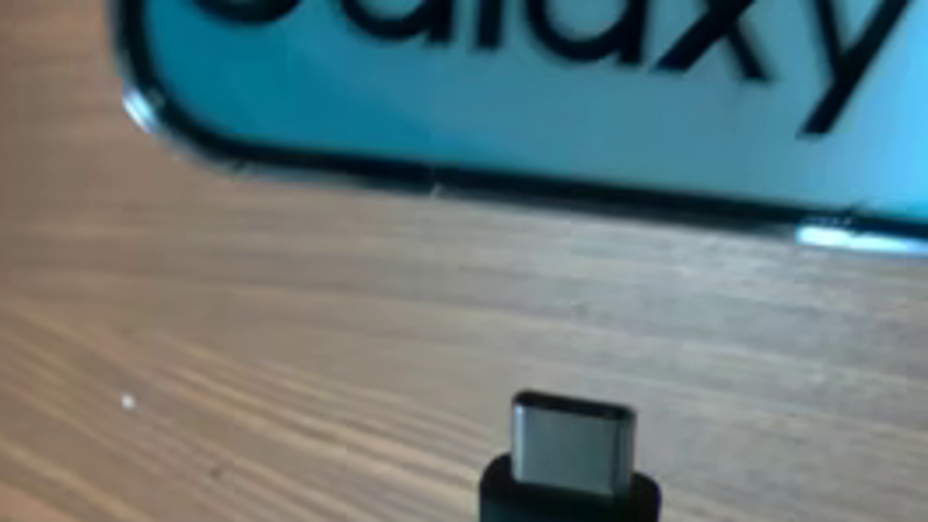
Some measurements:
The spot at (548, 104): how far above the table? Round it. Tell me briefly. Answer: Its height is 24 centimeters.
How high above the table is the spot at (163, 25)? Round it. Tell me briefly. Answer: It's 25 centimeters up.
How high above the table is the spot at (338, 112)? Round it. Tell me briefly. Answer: Its height is 24 centimeters.
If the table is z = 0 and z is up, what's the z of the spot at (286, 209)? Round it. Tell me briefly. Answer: Its height is 0 centimeters.
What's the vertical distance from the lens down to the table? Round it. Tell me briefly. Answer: It's 28 centimeters up.
